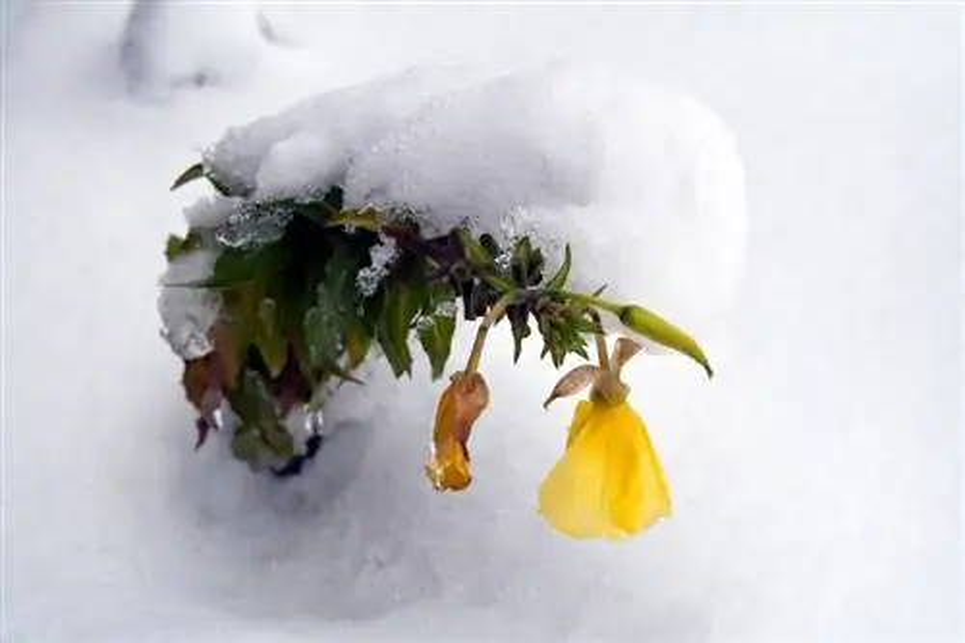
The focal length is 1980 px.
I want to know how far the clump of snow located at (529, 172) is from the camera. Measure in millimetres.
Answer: 556 millimetres
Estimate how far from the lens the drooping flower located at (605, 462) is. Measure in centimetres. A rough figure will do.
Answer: 51 centimetres
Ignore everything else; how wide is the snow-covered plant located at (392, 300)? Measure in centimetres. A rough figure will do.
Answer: 16 centimetres
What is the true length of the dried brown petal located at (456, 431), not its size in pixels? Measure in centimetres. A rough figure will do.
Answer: 3 centimetres
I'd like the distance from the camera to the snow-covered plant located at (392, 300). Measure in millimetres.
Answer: 570 millimetres
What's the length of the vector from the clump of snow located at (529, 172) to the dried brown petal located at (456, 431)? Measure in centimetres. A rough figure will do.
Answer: 8 centimetres
